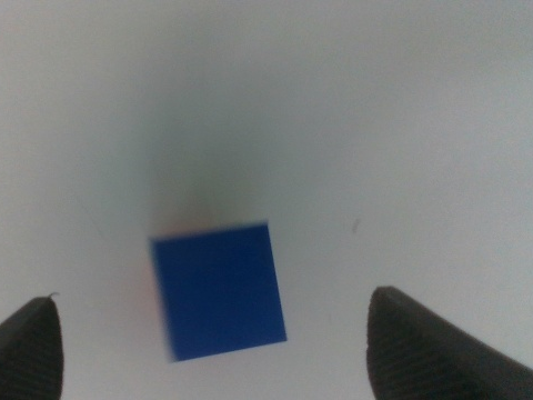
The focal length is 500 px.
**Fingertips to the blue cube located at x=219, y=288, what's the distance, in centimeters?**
10.0 centimeters.

